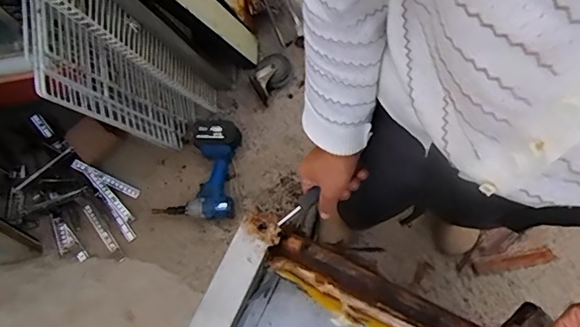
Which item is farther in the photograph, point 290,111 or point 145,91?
point 290,111

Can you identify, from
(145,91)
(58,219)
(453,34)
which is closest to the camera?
(453,34)

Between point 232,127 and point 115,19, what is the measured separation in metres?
0.43

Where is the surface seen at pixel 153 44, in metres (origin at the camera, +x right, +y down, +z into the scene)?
(-0.301, -0.263, 1.078)

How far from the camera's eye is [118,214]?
1.29 m

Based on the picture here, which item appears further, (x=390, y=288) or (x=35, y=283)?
(x=35, y=283)

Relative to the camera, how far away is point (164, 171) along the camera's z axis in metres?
1.33

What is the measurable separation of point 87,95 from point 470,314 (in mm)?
1039

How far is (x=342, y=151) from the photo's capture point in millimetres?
534

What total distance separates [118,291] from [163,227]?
0.19m

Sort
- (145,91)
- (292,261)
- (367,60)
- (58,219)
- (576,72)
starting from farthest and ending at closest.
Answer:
(58,219) → (145,91) → (292,261) → (367,60) → (576,72)

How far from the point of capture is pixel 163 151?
1.34 m

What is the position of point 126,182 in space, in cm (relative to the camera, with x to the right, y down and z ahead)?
(-44.3, 5.3, 131.7)

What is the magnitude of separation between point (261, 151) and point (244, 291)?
0.77 m

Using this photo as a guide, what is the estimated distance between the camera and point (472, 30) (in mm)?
236

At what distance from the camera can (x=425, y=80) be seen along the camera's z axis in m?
0.37

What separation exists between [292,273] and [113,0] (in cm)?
65.8

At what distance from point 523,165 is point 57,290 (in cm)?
121.6

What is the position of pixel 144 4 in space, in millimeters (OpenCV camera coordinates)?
(-305, -333, 1023)

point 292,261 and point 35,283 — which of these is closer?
point 292,261

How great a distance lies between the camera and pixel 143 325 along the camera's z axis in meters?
1.24

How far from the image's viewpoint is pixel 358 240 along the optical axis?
1255 millimetres

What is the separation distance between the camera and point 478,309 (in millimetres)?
1235
